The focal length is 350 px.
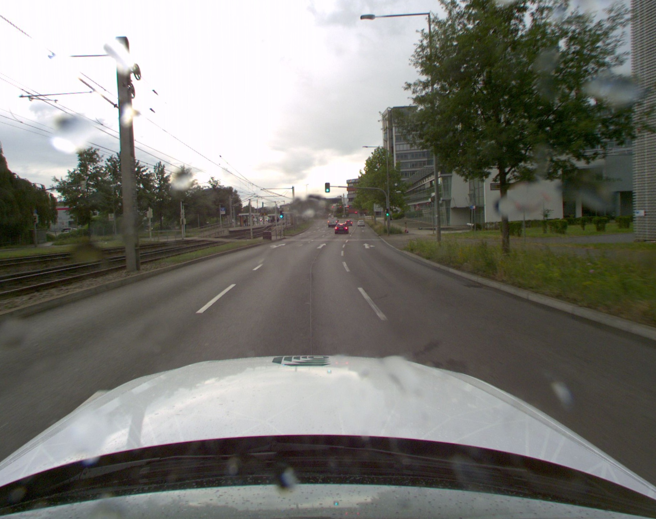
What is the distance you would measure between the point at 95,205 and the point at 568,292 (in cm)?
4400

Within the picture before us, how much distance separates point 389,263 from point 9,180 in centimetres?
3720

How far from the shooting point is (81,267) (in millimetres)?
12569

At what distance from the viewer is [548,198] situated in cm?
4741

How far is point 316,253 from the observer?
61.2 feet

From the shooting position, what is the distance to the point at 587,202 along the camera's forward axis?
191ft

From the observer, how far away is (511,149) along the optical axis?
967cm

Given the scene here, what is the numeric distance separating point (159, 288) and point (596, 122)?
11604 millimetres

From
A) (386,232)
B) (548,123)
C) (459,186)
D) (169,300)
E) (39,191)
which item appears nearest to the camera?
(169,300)

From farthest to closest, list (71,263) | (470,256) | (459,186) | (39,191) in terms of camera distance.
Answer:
(459,186), (39,191), (71,263), (470,256)

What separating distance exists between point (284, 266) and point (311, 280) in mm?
3609

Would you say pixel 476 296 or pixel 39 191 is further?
pixel 39 191

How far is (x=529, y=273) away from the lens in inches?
329

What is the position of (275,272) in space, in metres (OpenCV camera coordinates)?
(-1.78, 0.40, 11.39)

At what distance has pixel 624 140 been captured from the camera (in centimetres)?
899

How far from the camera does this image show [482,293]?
8093 millimetres

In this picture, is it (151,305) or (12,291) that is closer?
(151,305)

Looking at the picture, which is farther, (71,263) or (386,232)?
(386,232)

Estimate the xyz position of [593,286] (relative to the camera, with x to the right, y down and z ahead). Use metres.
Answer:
(4.67, 0.42, 6.73)

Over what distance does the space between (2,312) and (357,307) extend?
19.8 ft

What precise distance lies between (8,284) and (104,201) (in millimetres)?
36892

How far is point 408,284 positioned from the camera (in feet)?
30.4

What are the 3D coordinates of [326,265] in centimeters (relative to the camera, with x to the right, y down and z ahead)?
(-12, 17, 1358)
